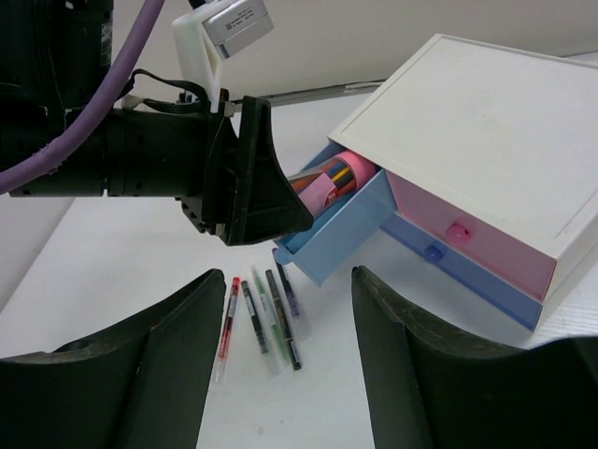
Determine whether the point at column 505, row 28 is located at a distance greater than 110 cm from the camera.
No.
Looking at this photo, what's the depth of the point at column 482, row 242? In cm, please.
29.0 cm.
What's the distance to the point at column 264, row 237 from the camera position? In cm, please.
27.8 cm.
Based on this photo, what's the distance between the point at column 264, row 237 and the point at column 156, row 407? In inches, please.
7.9 in.
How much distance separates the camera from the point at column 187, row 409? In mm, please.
100 mm.
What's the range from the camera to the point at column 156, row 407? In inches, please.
3.1 in.
